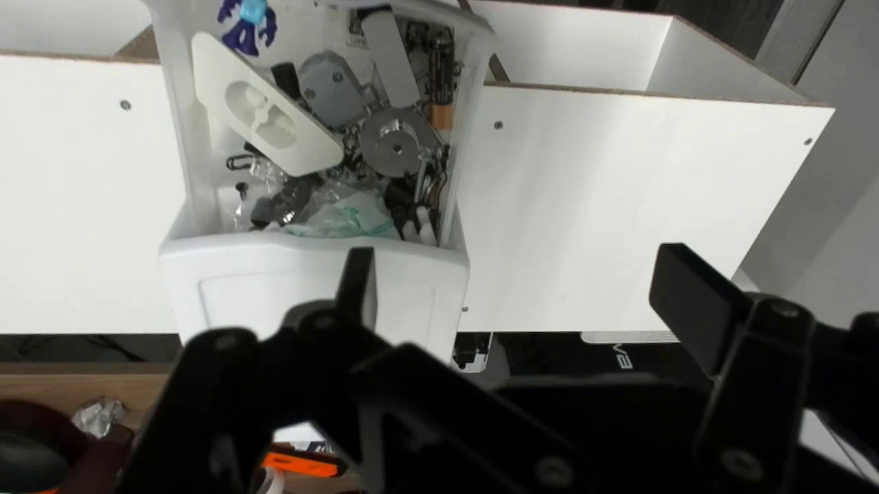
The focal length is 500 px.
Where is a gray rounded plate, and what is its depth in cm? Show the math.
Location: (332, 90)
Edge pixels: (309, 108), (353, 73)
Size in pixels = sqrt((353 - 309)^2 + (108 - 73)^2) = 56 px
Physical size: about 3.1 cm
Depth = focal length * physical size / size in pixels = 500 * 3.1 / 56 = 27.7 cm
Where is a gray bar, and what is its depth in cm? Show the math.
Location: (391, 59)
Edge pixels: (374, 64), (406, 53)
Size in pixels = sqrt((406 - 374)^2 + (64 - 53)^2) = 34 px
Physical size: about 1.8 cm
Depth = focal length * physical size / size in pixels = 500 * 1.8 / 34 = 26.5 cm
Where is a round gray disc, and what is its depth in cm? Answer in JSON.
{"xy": [391, 147], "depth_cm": 29.2}
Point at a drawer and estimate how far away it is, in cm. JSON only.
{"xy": [468, 103], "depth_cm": 26.8}
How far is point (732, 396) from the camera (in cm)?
8.0
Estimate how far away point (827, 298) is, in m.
1.194
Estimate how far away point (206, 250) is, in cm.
27.2
